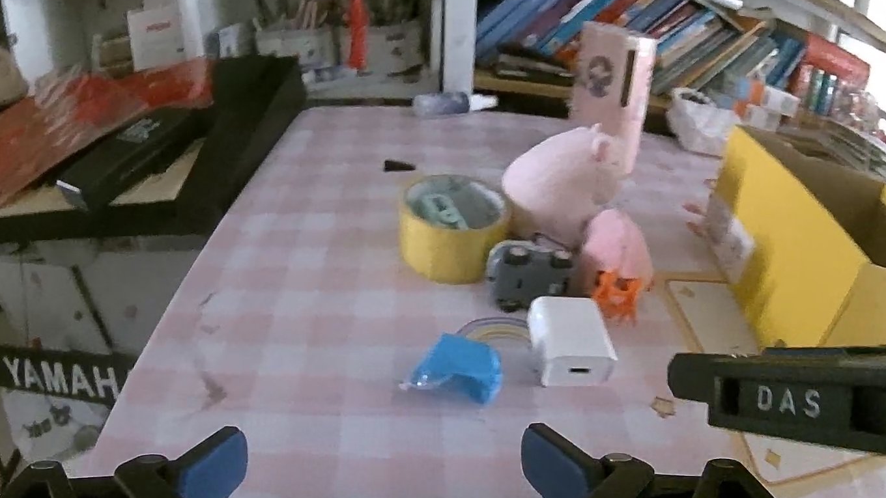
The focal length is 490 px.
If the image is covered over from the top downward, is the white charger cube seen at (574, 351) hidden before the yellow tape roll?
no

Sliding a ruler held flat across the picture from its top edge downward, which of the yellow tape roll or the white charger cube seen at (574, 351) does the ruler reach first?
the yellow tape roll

